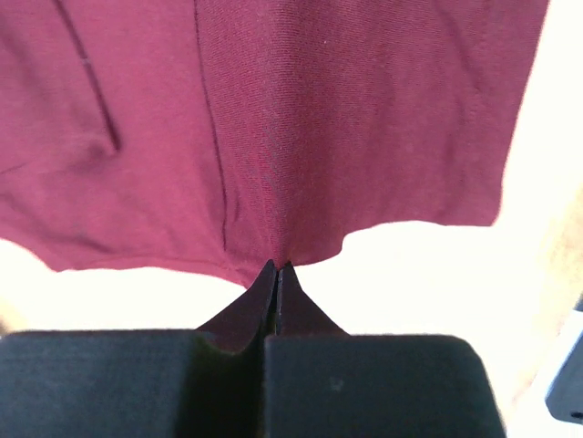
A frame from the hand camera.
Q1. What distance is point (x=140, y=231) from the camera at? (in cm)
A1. Approximately 22.2 cm.

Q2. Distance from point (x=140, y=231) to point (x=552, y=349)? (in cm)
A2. Approximately 23.7 cm.

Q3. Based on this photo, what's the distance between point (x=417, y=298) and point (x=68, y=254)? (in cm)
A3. Approximately 23.1 cm.

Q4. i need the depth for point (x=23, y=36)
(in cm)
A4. Approximately 16.9 cm.

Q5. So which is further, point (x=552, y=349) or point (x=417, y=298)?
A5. Point (x=417, y=298).

